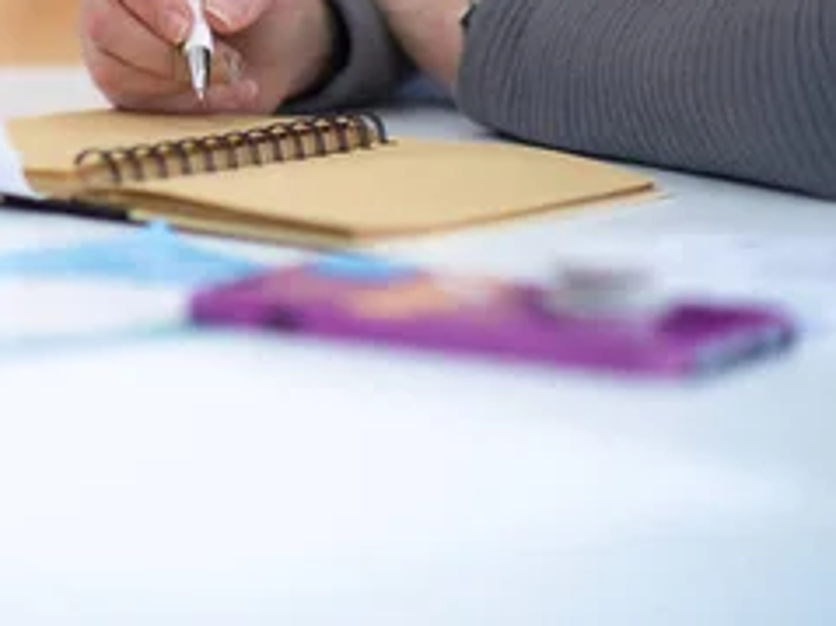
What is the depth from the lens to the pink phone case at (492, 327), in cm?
206.4
